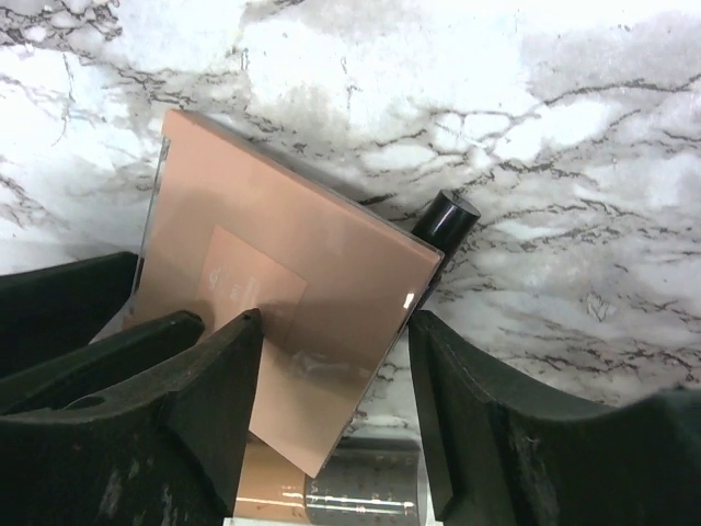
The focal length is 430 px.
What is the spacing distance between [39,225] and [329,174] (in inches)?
5.54

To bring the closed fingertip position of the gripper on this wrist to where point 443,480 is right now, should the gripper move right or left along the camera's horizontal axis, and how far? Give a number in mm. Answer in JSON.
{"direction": "right", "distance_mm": 27}

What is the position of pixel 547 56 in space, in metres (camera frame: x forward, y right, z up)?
(0.125, 0.057, 0.062)

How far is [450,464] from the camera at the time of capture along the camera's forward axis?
93 millimetres

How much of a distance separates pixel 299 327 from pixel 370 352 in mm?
26

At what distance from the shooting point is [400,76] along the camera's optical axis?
0.447ft

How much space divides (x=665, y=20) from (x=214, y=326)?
0.17m

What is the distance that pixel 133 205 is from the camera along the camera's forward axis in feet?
0.58

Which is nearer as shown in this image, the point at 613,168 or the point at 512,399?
the point at 512,399

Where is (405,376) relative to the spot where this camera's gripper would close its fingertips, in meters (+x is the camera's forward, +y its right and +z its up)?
(0.026, 0.027, -0.025)

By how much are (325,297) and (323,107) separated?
64 millimetres

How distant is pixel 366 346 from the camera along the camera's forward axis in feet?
0.45

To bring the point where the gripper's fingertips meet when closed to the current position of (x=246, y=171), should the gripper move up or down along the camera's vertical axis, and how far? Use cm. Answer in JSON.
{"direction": "up", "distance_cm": 5.0}

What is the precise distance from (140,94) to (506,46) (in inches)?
5.10

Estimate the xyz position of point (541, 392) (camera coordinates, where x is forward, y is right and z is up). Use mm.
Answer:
(77, 34, -23)

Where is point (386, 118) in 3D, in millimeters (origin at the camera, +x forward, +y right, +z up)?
(142, 11, 49)

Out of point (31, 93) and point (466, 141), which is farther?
point (31, 93)

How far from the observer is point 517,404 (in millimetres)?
68

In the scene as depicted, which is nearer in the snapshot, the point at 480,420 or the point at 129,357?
the point at 480,420

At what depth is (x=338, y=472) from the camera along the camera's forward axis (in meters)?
0.18

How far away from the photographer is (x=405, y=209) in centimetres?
15.1

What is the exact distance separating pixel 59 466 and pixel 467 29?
0.460ft

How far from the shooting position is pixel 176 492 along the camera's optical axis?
7.8 centimetres

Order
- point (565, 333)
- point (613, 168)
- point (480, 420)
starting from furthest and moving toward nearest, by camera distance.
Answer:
point (565, 333) > point (613, 168) > point (480, 420)

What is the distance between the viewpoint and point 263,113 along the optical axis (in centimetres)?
15.1

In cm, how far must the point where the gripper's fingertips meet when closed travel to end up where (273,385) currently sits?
3.4

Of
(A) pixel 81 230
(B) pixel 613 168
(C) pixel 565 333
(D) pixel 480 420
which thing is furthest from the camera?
(A) pixel 81 230
